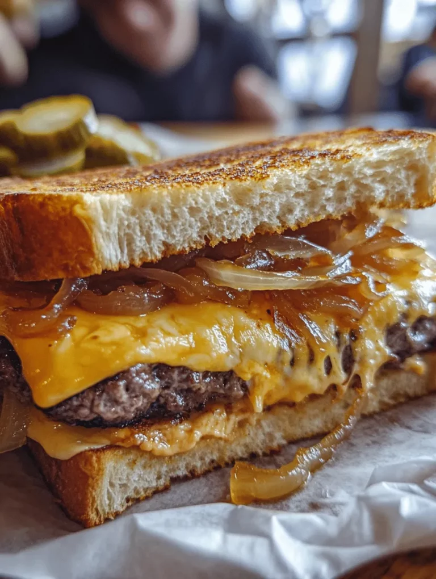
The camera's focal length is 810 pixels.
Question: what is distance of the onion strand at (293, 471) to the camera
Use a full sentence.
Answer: The depth at the onion strand at (293, 471) is 206 millimetres.

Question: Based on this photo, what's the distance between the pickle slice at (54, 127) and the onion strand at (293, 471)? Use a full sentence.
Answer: As the crow flies, the pickle slice at (54, 127) to the onion strand at (293, 471) is 165 millimetres.

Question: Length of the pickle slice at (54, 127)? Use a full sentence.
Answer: The longest measurement of the pickle slice at (54, 127) is around 34 millimetres.

